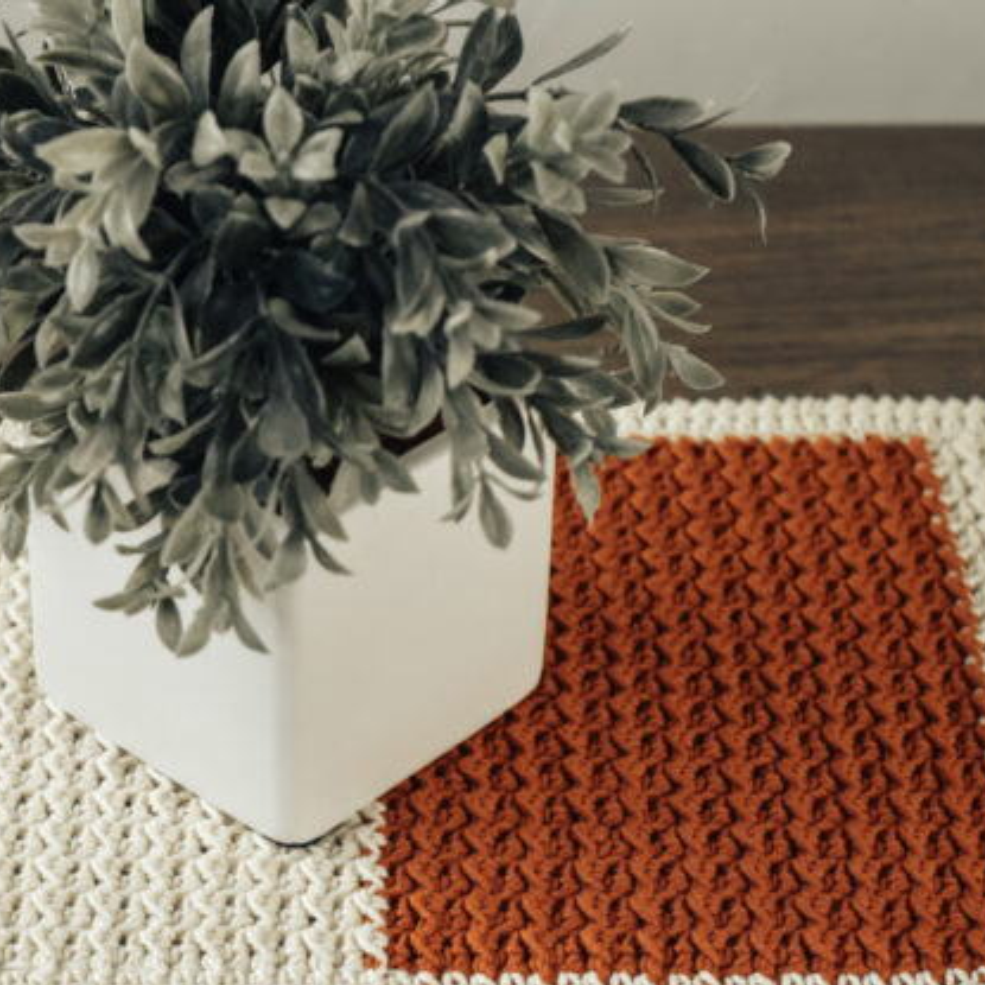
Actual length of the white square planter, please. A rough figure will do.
5 inches
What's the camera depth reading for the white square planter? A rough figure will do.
30 inches
